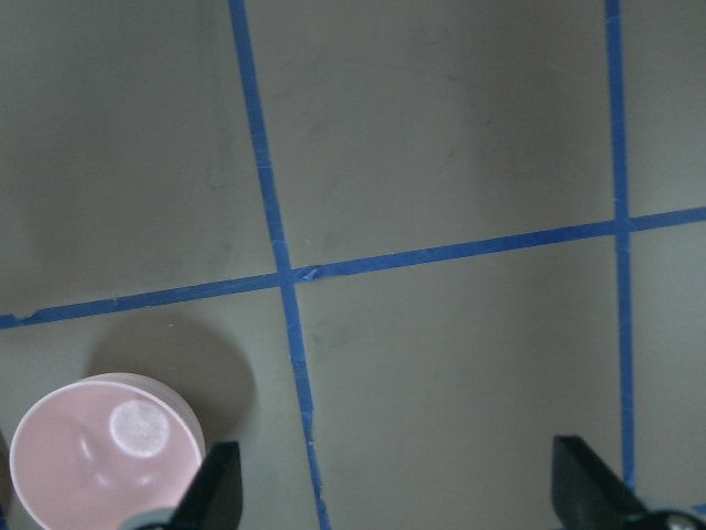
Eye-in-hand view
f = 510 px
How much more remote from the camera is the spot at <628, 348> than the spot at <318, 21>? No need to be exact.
Close to 5 centimetres.
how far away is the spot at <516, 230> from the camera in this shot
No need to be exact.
Around 35 centimetres.
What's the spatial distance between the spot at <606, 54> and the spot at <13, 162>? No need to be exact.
About 39 centimetres, straight-line.
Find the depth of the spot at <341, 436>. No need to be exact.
About 38 centimetres from the camera.
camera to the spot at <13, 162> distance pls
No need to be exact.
Around 33 centimetres.
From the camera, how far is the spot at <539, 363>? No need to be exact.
Approximately 37 centimetres.
